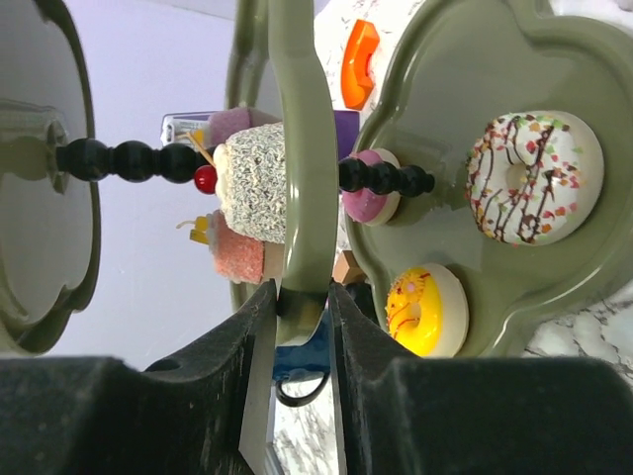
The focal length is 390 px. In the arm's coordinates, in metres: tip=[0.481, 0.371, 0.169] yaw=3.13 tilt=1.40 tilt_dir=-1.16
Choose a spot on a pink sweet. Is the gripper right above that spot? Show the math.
Pink sweet: pixel (238, 254)
Going straight down, the gripper lands at: (548, 298)
Offset right in the picture ≈ -0.095 m
Offset up in the picture ≈ 0.032 m
Picture right, in the arm's axes = (cos(yaw), sin(yaw)) = (cos(3.13), sin(3.13)) = (-1.000, 0.012)
Picture up, in the arm's axes = (-sin(yaw), cos(yaw)) = (-0.012, -1.000)
Move = offset right × picture right + offset up × picture up = -0.095 × (-1.000, 0.012) + 0.032 × (-0.012, -1.000) = (0.095, -0.033) m
Target = tip + move = (0.481, 0.371) + (0.095, -0.033) = (0.576, 0.338) m
Distance to move = √(0.095² + (-0.033)²) = 0.101 m
Lined up (within 0.02 m)? 0.101 ≥ 0.02, so no
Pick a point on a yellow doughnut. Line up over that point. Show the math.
Yellow doughnut: pixel (427, 306)
Going straight down, the gripper lands at: (548, 298)
Offset right in the picture ≈ -0.070 m
Offset up in the picture ≈ 0.001 m
Picture right, in the arm's axes = (cos(yaw), sin(yaw)) = (cos(3.13), sin(3.13)) = (-1.000, 0.012)
Picture up, in the arm's axes = (-sin(yaw), cos(yaw)) = (-0.012, -1.000)
Move = offset right × picture right + offset up × picture up = -0.070 × (-1.000, 0.012) + 0.001 × (-0.012, -1.000) = (0.070, -0.002) m
Target = tip + move = (0.481, 0.371) + (0.070, -0.002) = (0.551, 0.369) m
Distance to move = √(0.070² + (-0.002)²) = 0.070 m
Lined up before the move (within 0.02 m)? 0.070 ≥ 0.02, so no
